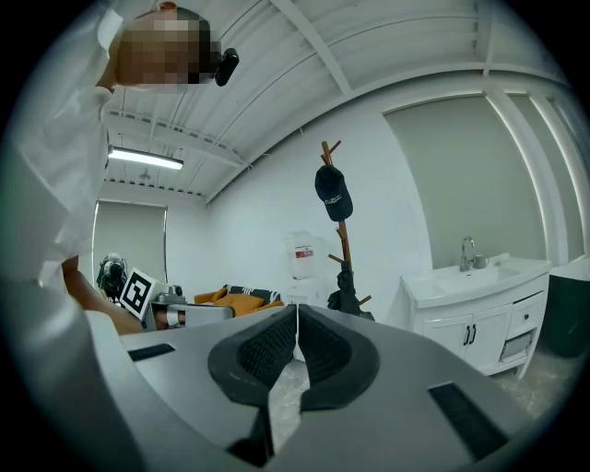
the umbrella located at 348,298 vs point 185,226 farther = point 185,226
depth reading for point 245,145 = 1.99 meters
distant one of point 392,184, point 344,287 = point 392,184
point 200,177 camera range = 2.56 meters
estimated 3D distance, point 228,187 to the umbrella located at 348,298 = 3.21 meters
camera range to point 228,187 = 2.85 meters
